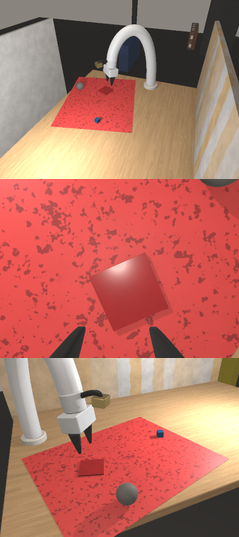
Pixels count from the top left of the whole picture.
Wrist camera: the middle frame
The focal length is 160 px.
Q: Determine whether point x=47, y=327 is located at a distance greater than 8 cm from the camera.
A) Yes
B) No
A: A
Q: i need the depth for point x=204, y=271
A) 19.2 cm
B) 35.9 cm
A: A
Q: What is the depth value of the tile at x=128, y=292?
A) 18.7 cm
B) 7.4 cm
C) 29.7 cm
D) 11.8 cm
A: A
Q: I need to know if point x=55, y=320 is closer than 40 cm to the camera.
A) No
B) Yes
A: B
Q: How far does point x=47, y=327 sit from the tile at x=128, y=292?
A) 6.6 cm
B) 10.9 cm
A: B
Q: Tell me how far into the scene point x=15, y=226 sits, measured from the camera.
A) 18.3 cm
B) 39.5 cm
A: A
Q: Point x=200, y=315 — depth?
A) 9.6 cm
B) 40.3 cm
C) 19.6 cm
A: C
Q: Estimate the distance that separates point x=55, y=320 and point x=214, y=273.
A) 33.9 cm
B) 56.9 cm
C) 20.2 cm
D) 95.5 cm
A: C
